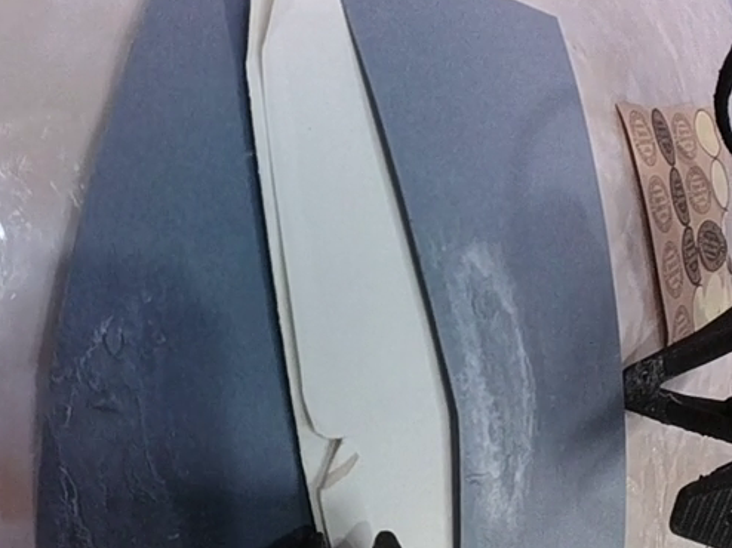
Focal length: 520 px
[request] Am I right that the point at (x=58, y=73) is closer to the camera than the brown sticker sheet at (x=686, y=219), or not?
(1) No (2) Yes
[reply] 2
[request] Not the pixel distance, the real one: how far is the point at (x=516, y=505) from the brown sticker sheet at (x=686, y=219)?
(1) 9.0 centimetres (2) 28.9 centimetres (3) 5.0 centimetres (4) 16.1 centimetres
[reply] 4
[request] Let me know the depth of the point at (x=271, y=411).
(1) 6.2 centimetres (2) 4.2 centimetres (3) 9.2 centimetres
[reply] 3
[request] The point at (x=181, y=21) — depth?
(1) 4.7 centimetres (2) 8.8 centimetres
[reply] 2
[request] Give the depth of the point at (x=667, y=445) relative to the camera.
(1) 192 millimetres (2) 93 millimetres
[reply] 1
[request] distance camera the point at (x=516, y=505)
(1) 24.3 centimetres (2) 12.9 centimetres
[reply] 2
